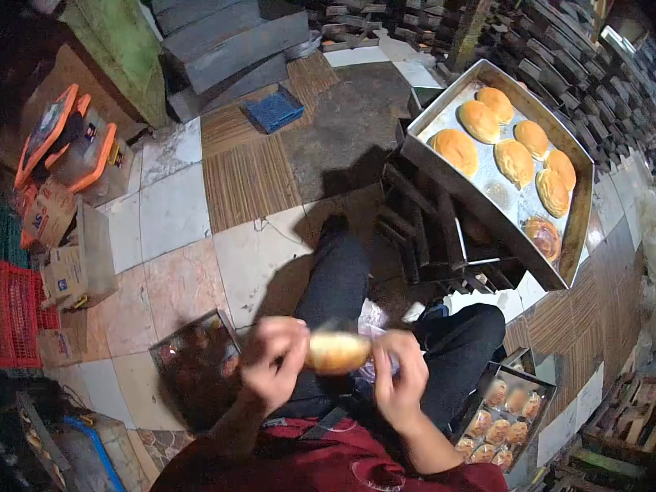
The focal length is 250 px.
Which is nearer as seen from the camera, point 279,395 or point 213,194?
point 279,395

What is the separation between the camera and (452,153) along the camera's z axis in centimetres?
37.2

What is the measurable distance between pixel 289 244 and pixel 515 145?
0.80m

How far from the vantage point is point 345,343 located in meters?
0.24

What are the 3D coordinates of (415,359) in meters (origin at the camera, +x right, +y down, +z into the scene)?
(0.091, 0.120, 0.234)

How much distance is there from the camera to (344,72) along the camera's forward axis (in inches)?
46.74

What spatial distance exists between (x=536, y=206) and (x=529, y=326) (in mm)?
789

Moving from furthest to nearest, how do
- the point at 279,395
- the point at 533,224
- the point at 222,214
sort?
1. the point at 222,214
2. the point at 533,224
3. the point at 279,395

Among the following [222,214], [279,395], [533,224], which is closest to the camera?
[279,395]

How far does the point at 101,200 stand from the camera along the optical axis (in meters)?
0.94

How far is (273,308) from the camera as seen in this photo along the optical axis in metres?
0.87

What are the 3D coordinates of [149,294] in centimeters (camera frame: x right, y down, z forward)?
(-78.7, 21.1, 88.8)

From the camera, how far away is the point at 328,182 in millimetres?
993

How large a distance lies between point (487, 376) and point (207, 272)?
1070 mm

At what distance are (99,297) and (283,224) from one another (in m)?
1.02

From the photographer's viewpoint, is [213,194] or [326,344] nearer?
[326,344]

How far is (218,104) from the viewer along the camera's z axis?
108.0cm

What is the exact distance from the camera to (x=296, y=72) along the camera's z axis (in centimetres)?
115.5

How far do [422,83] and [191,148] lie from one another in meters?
1.31

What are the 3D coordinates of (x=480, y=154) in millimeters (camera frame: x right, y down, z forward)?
(307, -185, 414)

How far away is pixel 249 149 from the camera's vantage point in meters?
1.05

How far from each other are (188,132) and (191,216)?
0.51 metres

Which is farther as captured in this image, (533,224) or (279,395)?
(533,224)
